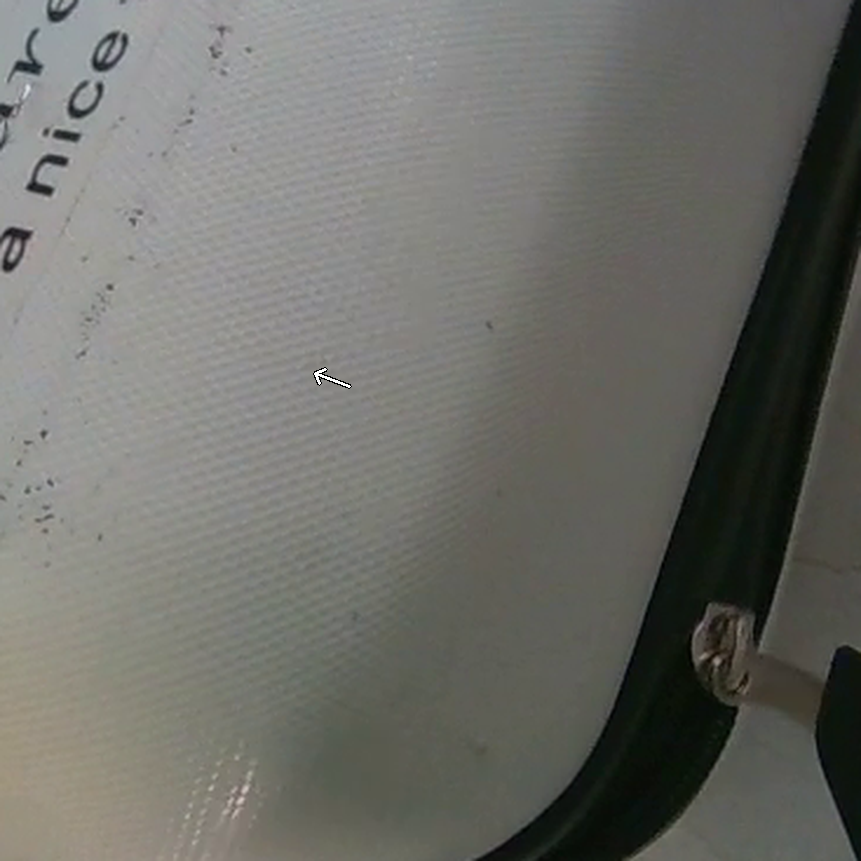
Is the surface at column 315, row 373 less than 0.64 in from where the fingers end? no
